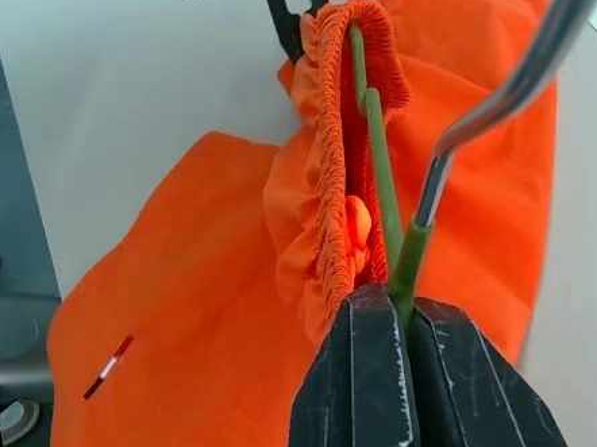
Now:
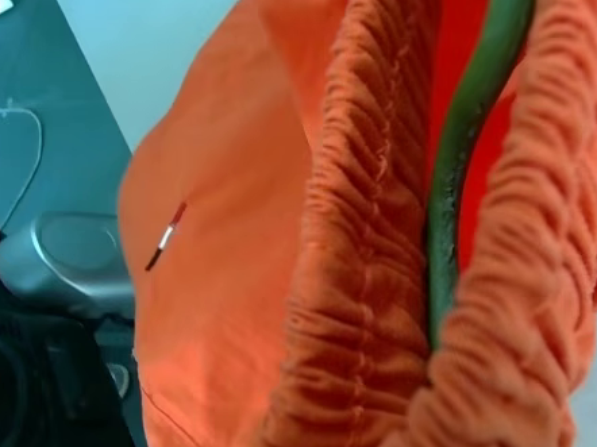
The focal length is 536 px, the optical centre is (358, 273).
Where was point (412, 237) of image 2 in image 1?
out of view
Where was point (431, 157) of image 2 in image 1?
out of view
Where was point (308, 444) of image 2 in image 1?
out of view
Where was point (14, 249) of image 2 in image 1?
out of view
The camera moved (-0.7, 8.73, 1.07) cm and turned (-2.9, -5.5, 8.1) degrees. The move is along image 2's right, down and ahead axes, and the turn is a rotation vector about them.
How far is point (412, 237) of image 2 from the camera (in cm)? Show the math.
Same point in image 1: out of view, so can't triangulate
Depth ~ 11.4 cm
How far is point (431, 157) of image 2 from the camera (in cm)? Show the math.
Same point in image 1: out of view, so can't triangulate
Depth ~ 12.1 cm
